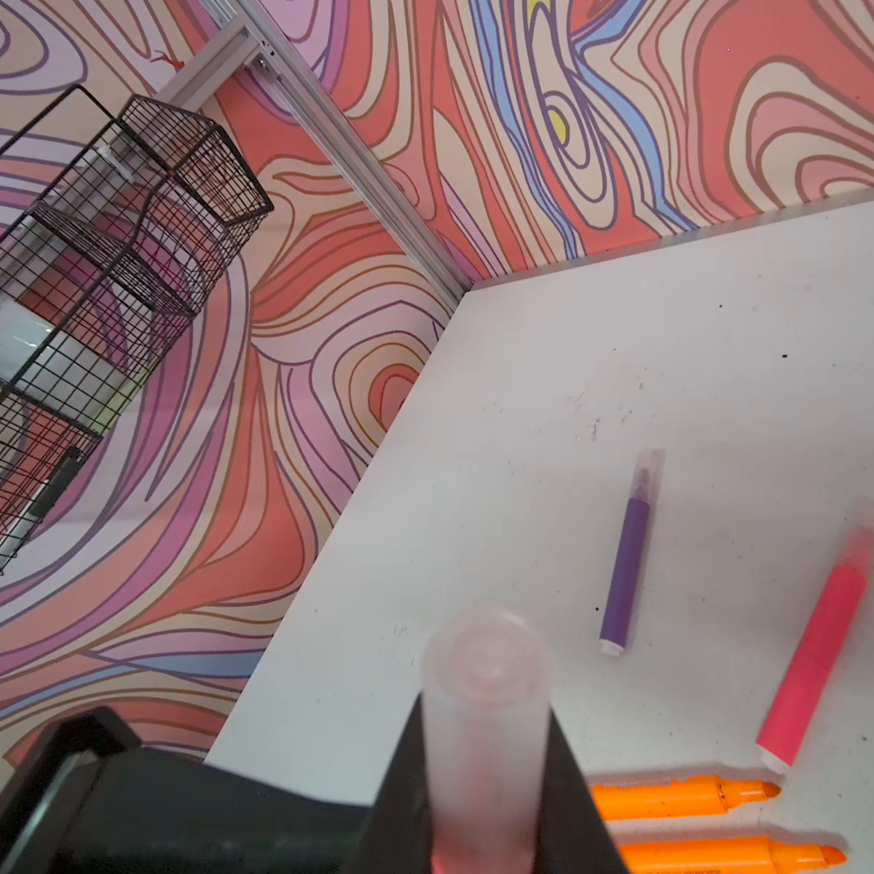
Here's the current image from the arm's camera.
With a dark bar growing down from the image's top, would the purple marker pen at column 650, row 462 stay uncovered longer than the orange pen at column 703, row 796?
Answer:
no
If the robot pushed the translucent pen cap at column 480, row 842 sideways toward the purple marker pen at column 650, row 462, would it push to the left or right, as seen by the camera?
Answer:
right
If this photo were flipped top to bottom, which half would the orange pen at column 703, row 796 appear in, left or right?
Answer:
right
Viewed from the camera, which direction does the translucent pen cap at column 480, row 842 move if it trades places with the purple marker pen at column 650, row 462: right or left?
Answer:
right
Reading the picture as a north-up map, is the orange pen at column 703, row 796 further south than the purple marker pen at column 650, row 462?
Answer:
yes
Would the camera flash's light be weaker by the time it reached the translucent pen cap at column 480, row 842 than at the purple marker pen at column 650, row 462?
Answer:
no
